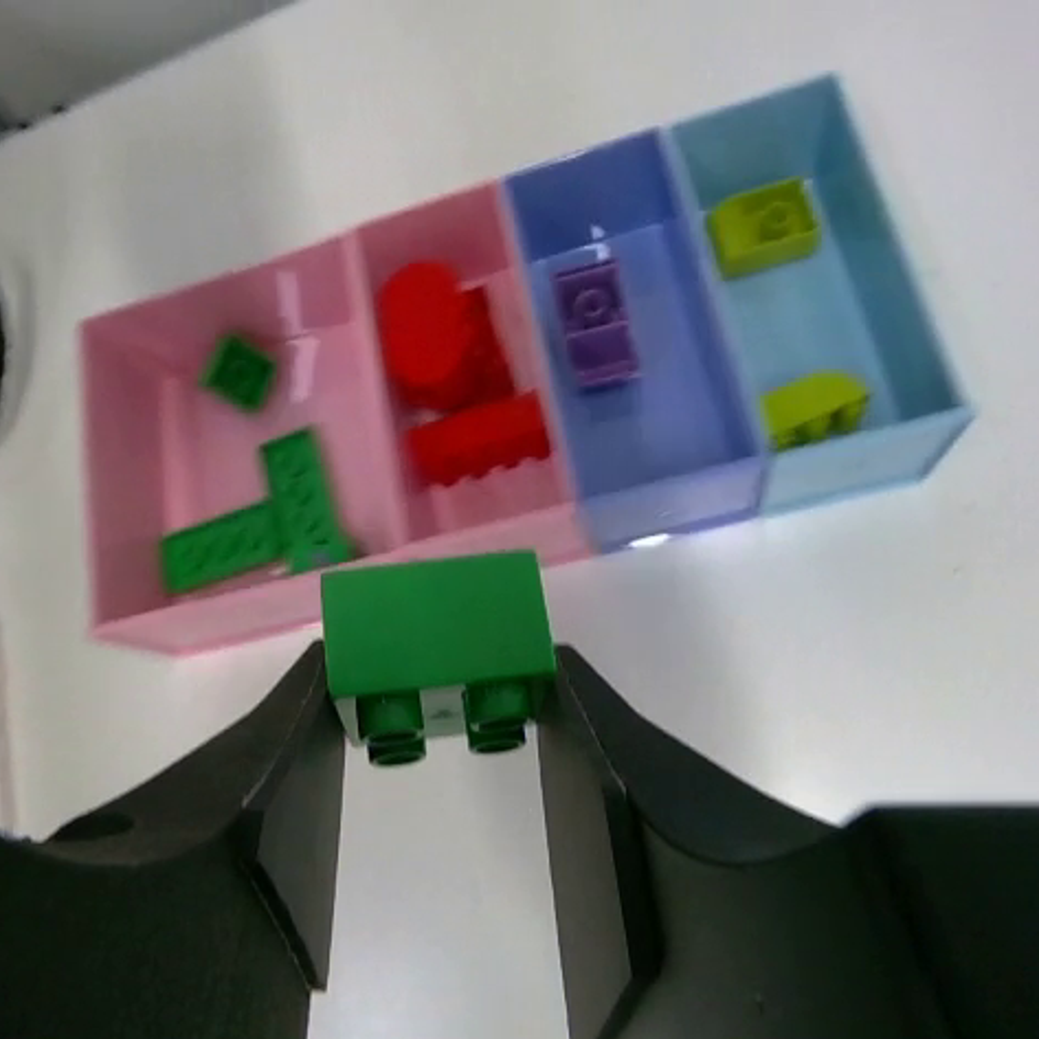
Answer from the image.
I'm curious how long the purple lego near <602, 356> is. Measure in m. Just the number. 0.055
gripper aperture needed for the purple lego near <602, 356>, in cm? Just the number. 3.0
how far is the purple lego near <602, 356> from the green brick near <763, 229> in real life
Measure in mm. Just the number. 99
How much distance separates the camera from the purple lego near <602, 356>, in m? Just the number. 0.400
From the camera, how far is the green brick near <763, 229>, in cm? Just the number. 40.6
